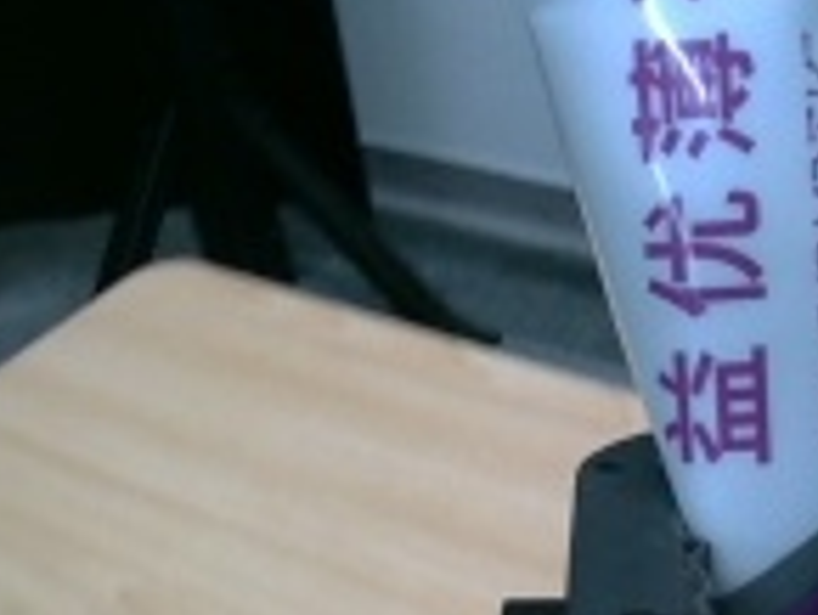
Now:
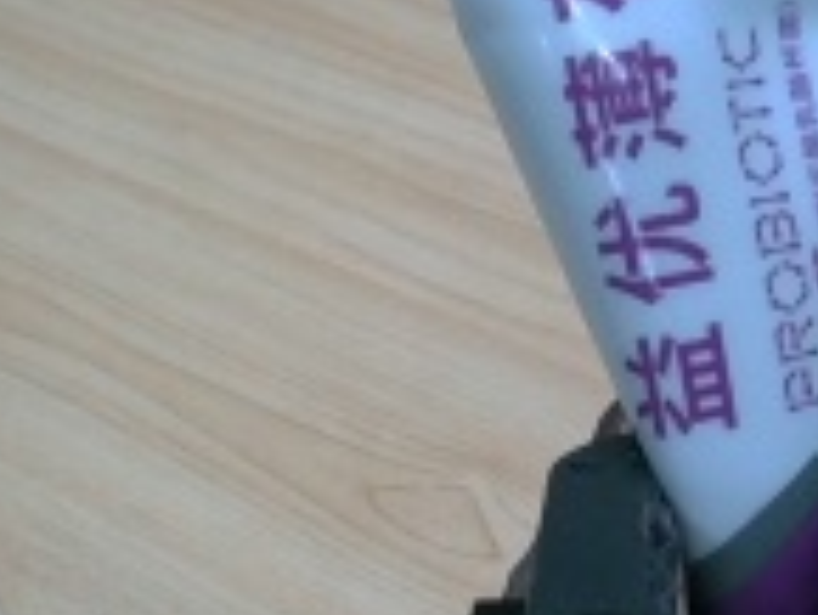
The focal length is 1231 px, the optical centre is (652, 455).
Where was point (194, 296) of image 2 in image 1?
[278, 602]
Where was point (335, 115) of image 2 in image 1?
[371, 468]
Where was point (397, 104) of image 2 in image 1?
[412, 456]
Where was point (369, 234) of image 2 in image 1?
[389, 551]
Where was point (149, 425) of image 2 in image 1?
out of view
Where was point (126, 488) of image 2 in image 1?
out of view
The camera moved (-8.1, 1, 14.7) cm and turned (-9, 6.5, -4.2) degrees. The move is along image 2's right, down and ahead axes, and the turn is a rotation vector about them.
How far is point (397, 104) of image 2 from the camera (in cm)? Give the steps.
Match in image 1: (412, 456)
Lens distortion: small
With the camera's turn undone = (412, 456) rotated by (9, -6.5, 4.2) degrees = (266, 234)
Shift in x = 266 - 397 = -131 px
Pixels from centre = 266 - 652 = -386 px
Depth = (focal length * move right - pixels from centre * move ahead) / shift = (1231 * (-8.1) - (-386) * 14.7) / (-131) = (-9971.1 - (-5674.2)) / (-131) = -4296.9 / (-131) = 32.8 cm
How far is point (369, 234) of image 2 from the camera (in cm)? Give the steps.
Match in image 1: (389, 551)
Lens distortion: small
With the camera's turn undone = (389, 551) rotated by (9, -6.5, 4.2) degrees = (239, 332)
Shift in x = 239 - 369 = -130 px
Pixels from centre = 239 - 652 = -413 px
Depth = (focal length * move right - pixels from centre * move ahead) / shift = (1231 * (-8.1) - (-413) * 14.7) / (-130) = (-9971.1 - (-6071.1)) / (-130) = -3900 / (-130) = 30.0 cm
